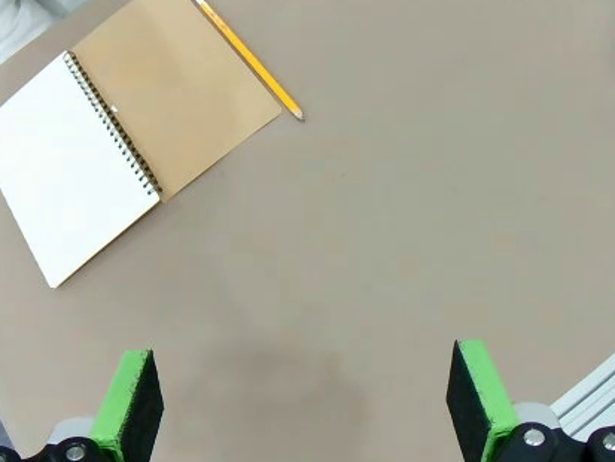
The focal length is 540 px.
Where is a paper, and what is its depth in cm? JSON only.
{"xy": [189, 100], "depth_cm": 51.0}
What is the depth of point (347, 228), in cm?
46.3
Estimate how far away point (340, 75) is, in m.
0.494
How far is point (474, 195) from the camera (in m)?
0.452
